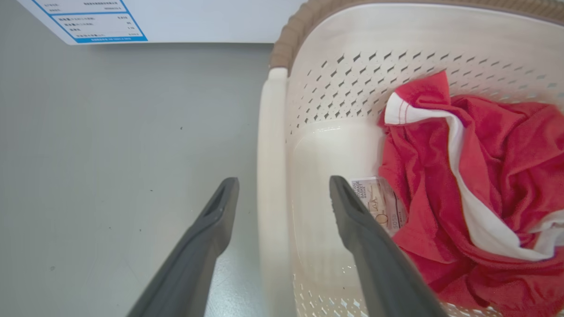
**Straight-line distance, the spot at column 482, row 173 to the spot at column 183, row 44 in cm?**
33.6 cm

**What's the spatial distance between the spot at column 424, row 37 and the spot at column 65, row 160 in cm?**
35.7 cm

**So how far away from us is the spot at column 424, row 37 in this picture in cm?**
16.6 cm

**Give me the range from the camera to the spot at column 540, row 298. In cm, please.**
15.1 cm

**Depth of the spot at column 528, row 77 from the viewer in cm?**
18.3 cm

